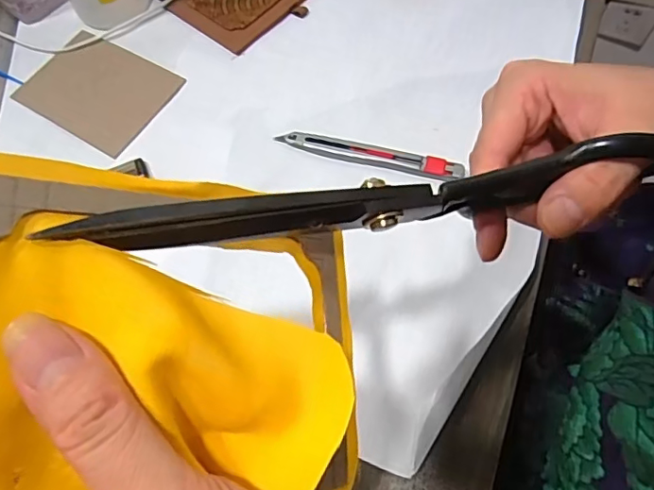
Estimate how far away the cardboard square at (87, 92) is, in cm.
50.4
